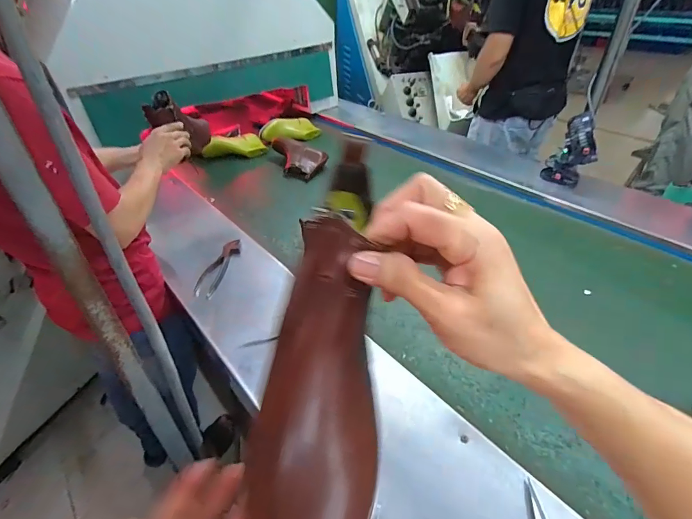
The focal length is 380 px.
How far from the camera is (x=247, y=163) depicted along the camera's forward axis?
145.4 cm

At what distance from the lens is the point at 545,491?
1.644 ft

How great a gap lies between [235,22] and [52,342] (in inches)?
52.76

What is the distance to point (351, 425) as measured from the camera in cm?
24.8

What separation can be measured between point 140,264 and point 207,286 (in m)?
0.142

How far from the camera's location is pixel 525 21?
131.8 centimetres

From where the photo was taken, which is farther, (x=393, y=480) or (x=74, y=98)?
(x=74, y=98)

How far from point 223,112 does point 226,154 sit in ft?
2.366

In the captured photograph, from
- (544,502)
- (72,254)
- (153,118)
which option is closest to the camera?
(72,254)

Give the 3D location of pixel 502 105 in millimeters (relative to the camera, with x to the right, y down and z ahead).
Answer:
(637, -627, 1553)

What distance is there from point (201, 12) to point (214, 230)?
33.74 inches

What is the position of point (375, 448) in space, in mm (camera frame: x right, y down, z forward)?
(19, 125, 251)

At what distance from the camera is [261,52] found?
1566mm

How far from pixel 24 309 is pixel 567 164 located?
1722mm

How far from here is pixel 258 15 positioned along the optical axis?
148.4cm

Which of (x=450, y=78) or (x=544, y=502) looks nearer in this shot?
(x=544, y=502)

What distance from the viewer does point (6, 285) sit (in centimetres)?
105.4

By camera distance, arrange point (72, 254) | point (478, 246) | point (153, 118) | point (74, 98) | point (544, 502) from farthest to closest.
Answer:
point (74, 98)
point (153, 118)
point (544, 502)
point (72, 254)
point (478, 246)

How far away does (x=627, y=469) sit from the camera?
0.775 ft

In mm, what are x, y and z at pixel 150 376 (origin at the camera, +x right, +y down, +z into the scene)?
(-273, 164, 535)

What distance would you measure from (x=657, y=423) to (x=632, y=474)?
0.046 meters

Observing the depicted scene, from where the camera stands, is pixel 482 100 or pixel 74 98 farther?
pixel 482 100

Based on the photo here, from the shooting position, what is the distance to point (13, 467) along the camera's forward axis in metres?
1.317
